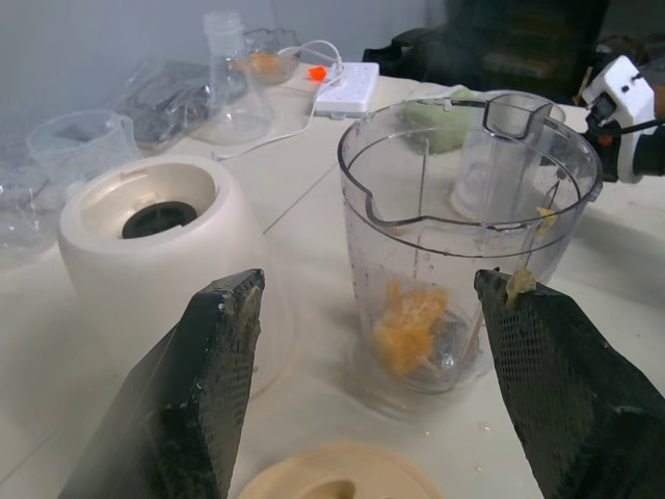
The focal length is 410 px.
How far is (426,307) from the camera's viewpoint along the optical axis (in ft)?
0.737

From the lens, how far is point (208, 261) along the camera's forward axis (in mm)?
238

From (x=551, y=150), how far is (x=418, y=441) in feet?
0.669

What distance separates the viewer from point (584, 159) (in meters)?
0.203

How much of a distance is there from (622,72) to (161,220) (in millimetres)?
377

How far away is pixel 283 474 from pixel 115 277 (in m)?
0.153

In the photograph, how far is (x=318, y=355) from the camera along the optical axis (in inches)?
13.08

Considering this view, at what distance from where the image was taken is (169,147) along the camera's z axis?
597 millimetres

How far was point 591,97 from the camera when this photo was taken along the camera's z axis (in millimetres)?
345

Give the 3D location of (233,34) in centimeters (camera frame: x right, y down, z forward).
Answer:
(-13.3, -29.6, 54.7)

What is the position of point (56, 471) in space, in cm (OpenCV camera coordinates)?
(-18.8, 15.0, 27.6)

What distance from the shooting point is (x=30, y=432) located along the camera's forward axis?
29.8 cm

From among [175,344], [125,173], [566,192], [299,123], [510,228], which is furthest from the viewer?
[299,123]

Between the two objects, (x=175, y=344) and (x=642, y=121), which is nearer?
(x=175, y=344)

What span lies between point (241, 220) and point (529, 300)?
0.209 meters

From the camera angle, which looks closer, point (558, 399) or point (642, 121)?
point (558, 399)

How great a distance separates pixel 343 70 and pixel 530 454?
0.744m

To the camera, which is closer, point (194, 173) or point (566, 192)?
point (566, 192)

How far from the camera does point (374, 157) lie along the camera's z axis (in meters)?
0.251

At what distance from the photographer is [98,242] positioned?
0.737 ft

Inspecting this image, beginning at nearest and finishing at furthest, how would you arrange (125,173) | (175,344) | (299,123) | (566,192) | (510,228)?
(175,344)
(510,228)
(566,192)
(125,173)
(299,123)

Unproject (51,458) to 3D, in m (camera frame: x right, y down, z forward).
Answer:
(-0.196, 0.145, 0.283)
